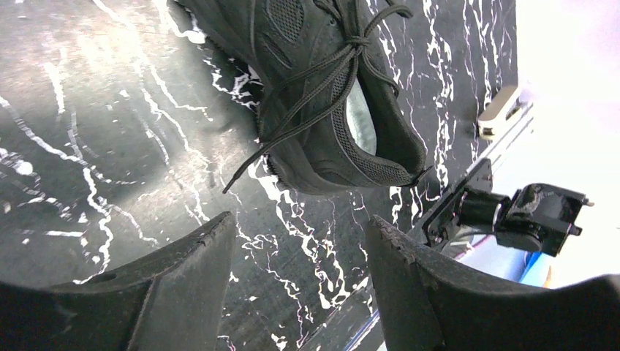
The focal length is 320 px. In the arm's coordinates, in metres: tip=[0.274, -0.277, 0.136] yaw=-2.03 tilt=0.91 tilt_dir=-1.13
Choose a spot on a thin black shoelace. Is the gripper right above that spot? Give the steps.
Thin black shoelace: pixel (347, 55)
Going straight down, the gripper lands at: (201, 176)
Offset right in the picture ~ 0.051 m
Offset up in the picture ~ 0.080 m
Picture right, in the arm's axes = (cos(yaw), sin(yaw)) = (cos(-2.03), sin(-2.03)) = (-0.443, -0.896)
Picture up, in the arm's axes = (-sin(yaw), cos(yaw)) = (0.896, -0.443)
Move = offset right * picture right + offset up * picture up = 0.051 * (-0.443, -0.896) + 0.080 * (0.896, -0.443) = (0.049, -0.081) m
Target = tip + move = (0.274, -0.277) + (0.049, -0.081) = (0.323, -0.358) m
Distance to move = sqrt(0.049**2 + (-0.081)**2) = 0.095 m
Lined up (within 0.02 m)? 0.095 >= 0.02, so no
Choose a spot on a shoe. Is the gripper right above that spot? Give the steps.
Shoe: pixel (306, 42)
Going straight down, the gripper lands at: (201, 176)
Offset right in the picture ~ 0.035 m
Offset up in the picture ~ 0.087 m
Picture right, in the arm's axes = (cos(yaw), sin(yaw)) = (cos(-2.03), sin(-2.03)) = (-0.443, -0.896)
Picture up, in the arm's axes = (-sin(yaw), cos(yaw)) = (0.896, -0.443)
Move = offset right * picture right + offset up * picture up = 0.035 * (-0.443, -0.896) + 0.087 * (0.896, -0.443) = (0.062, -0.070) m
Target = tip + move = (0.274, -0.277) + (0.062, -0.070) = (0.336, -0.347) m
Distance to move = sqrt(0.062**2 + (-0.070)**2) = 0.094 m
Lined up (within 0.02 m)? 0.094 >= 0.02, so no
